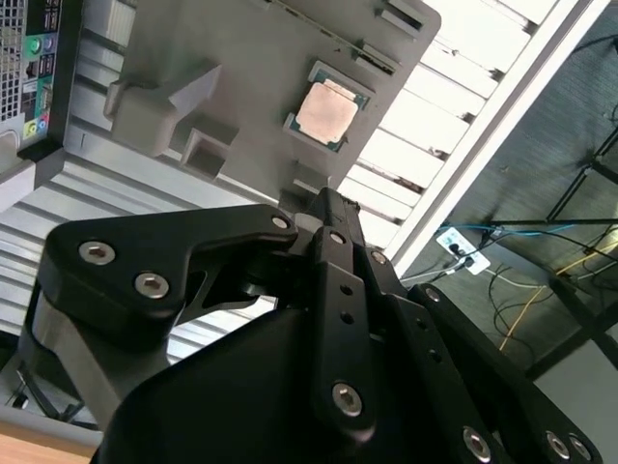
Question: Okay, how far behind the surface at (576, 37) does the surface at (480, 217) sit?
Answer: Depth difference is 1015 mm.

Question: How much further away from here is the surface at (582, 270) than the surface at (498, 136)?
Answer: Around 1045 mm, I think.

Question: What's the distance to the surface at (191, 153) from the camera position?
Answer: The depth is 328 mm.

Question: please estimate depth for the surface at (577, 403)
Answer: 1484 mm from the camera.

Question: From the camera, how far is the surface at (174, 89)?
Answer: That's 232 mm.

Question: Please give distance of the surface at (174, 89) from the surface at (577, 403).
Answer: It's about 1862 mm.

